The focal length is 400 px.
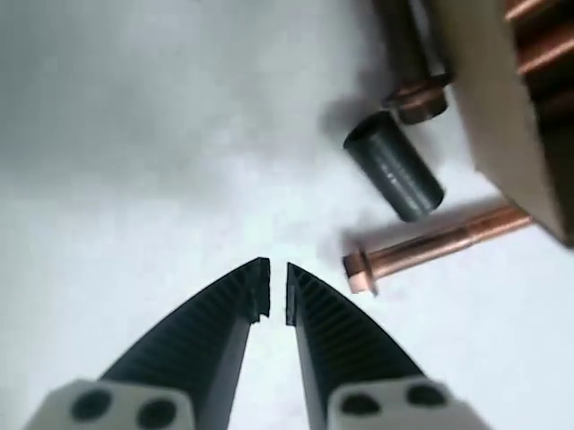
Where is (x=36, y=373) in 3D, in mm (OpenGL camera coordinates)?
(-121, -74, -188)

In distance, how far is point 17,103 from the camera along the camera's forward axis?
0.442 ft

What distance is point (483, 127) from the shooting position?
11.5 cm

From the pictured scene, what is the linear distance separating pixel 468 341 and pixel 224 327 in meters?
0.120

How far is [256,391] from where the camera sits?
18.9cm

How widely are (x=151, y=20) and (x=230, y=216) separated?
0.224 feet

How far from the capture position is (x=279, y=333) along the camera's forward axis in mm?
174

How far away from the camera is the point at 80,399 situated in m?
0.072

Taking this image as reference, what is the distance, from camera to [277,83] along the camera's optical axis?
129mm

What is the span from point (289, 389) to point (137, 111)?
0.447 feet

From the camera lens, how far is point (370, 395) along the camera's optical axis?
7.5 cm

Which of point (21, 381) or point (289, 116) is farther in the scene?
point (21, 381)

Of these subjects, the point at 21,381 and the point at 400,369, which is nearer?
the point at 400,369

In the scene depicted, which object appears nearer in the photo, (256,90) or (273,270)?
(256,90)

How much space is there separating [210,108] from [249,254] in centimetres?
5.7

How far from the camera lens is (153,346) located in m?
0.091

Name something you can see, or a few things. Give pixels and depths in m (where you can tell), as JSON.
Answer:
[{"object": "copper bolt", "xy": [439, 243], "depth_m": 0.143}, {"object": "short dark sleeve", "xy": [395, 165], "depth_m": 0.122}, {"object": "cardboard box", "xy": [502, 107]}]

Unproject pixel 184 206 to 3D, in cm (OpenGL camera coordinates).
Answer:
(-4.1, 0.3, -14.9)
